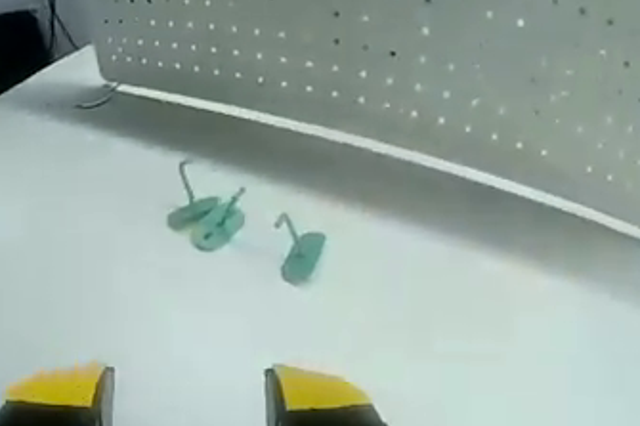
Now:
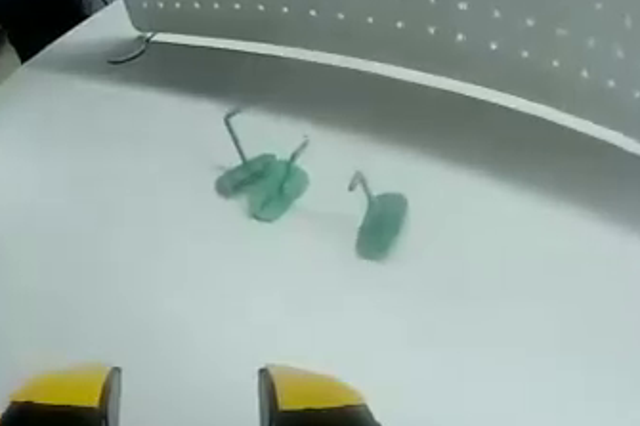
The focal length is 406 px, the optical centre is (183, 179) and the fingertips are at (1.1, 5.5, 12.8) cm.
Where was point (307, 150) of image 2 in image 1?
[244, 195]
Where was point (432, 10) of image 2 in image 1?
[363, 83]
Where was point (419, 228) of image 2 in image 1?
[338, 262]
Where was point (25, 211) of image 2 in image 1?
out of view
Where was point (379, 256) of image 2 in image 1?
[301, 284]
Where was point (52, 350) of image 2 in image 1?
[25, 357]
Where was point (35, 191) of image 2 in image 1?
[7, 217]
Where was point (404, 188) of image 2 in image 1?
[324, 228]
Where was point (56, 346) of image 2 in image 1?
[30, 353]
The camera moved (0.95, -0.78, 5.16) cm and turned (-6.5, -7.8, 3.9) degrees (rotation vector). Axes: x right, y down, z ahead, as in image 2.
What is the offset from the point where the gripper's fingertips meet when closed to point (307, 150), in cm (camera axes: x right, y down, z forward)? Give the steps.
Match in image 1: (244, 195)
Lens distortion: small
Corrected for the turn = (244, 195) rotated by (6.5, 7.8, -3.9) degrees = (302, 142)
Disparity in y = 142 - 150 = -8 px, too small to triangulate
Estimated depth ≈ 27.0 cm
Right of the camera ≈ 8.5 cm
Down from the camera ≈ -2.0 cm
Offset = (right, down, depth) - fingertips = (8.5, -2.0, 27.0) - (1.1, 5.5, 12.8) = (7.4, -7.5, 14.2) cm
Between the fingers? no
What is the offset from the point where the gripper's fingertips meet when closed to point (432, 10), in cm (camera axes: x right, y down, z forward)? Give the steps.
Match in image 1: (363, 83)
Lens distortion: too large to triangulate
Estimated depth ≈ 23.6 cm
Right of the camera ≈ 18.2 cm
Down from the camera ≈ -12.3 cm
Offset = (right, down, depth) - fingertips = (18.2, -12.3, 23.6) - (1.1, 5.5, 12.8) = (17.1, -17.8, 10.8) cm
Between the fingers? no
